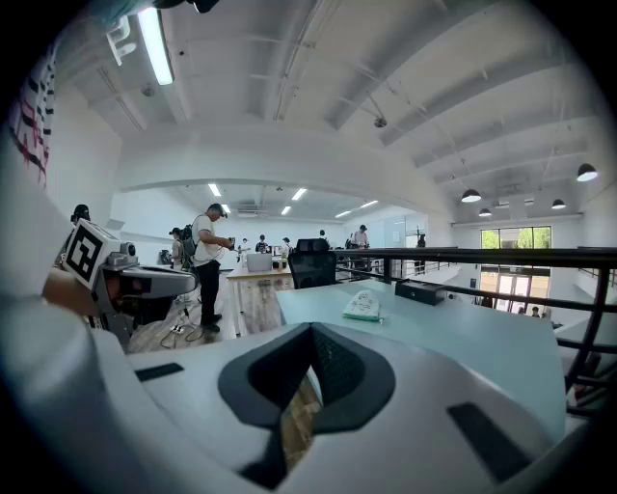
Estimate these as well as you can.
| the pouch at [364, 305] to the spot at [379, 136] straight line (feet) | 13.4 |
| the spot at [311, 319] to the spot at [390, 188] straight line (feet) | 13.0 |
| the spot at [226, 261] to the spot at [417, 191] straight line (feet) | 22.7 |
| the spot at [262, 267] to the spot at [217, 312] straight line (feet) | 4.4 |
| the spot at [262, 267] distance from viewpoint (feet) | 6.3 |
| farther from lens, the spot at [217, 312] or the pouch at [364, 305] | spot at [217, 312] |
| the spot at [379, 136] distance from viewpoint (feet) | 9.5 |
